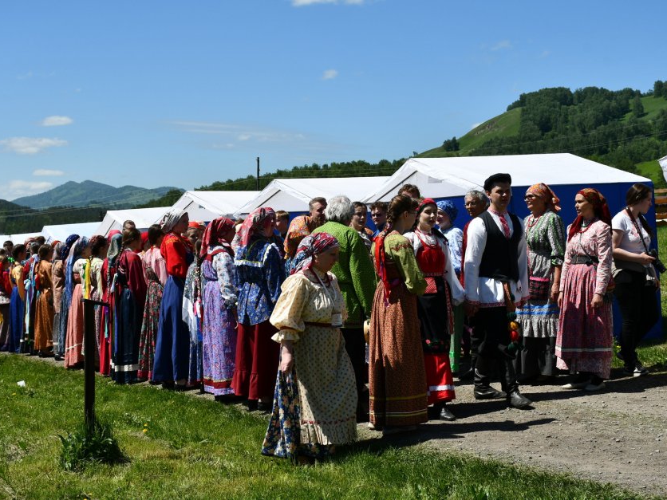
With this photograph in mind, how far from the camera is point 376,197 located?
1295 centimetres

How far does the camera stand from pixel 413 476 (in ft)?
15.7

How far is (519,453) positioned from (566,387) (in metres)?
2.38

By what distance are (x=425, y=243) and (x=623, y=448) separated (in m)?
2.06

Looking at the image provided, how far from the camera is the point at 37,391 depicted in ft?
30.1

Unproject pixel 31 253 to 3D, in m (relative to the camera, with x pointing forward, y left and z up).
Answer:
(13.69, 5.11, -0.05)

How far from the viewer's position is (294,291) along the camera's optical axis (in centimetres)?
530

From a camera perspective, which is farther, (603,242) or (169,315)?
(169,315)

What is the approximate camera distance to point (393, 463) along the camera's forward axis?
16.8 feet

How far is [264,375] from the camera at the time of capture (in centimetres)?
713

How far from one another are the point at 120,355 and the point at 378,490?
5704 mm

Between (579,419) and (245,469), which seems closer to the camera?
(245,469)

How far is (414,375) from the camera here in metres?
5.96

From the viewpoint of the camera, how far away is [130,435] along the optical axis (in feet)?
21.3

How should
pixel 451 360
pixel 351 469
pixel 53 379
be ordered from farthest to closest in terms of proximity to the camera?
1. pixel 53 379
2. pixel 451 360
3. pixel 351 469

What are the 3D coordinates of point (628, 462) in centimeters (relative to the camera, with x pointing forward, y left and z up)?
(507, -184, -132)

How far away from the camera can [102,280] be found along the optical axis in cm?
1031

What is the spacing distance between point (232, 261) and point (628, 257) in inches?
150

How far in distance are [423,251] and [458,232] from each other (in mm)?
2253

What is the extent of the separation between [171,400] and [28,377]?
335cm

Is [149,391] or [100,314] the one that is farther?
[100,314]

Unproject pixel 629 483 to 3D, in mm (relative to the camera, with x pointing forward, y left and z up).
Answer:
(4603, -1673, -1323)

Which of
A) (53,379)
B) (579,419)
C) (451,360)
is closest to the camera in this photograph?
(579,419)
